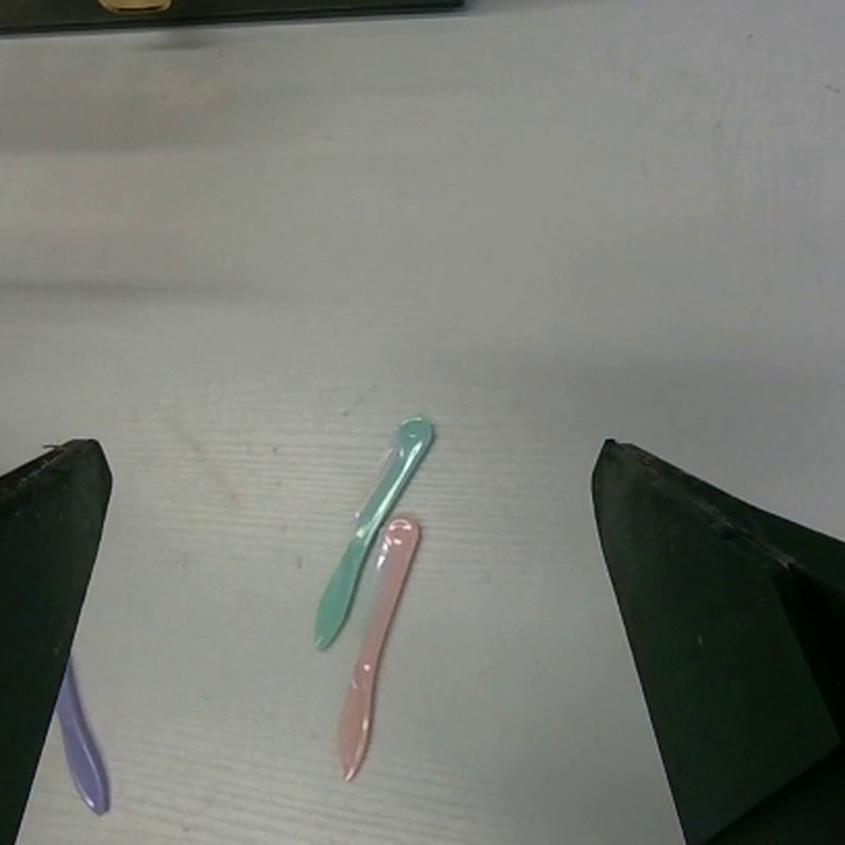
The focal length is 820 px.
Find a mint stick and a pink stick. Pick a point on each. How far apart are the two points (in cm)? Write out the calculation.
Mint stick: at (373, 504), depth ≈ 35.2 cm
Pink stick: at (377, 647), depth ≈ 33.5 cm
Gap in the image plane ≈ 5.6 cm
Depth gap = 35.2 - 33.5 = 1.7 cm
Straight-line distance = sqrt(gap in the image plane^2 + depth gap^2) = sqrt(5.6^2 + 1.7^2) = 5.9 cm
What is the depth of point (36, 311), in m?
0.414
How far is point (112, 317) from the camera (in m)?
0.404
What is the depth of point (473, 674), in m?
0.326
